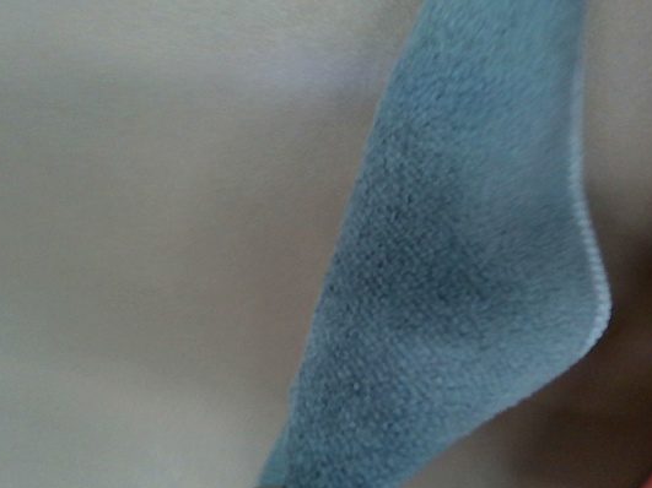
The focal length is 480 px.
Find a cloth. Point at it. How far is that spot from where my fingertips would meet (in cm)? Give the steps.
Where the fingertips would meet: pixel (325, 469), depth ≈ 16.4 cm
Cloth: pixel (464, 294), depth ≈ 20.3 cm
Forward = object depth - fingertip depth = 20.3 - 16.4 = 3.9 cm
Right of the fingertips ≈ 5.7 cm
Down from the fingertips ≈ -6.0 cm
Total distance = sqrt(forward^2 + right^2 + down^2) = sqrt(3.9^2 + 5.7^2 + (-6.0)^2) = 9.1 cm
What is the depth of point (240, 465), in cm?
24.9
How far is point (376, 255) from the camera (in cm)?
19.5
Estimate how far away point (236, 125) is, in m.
0.180
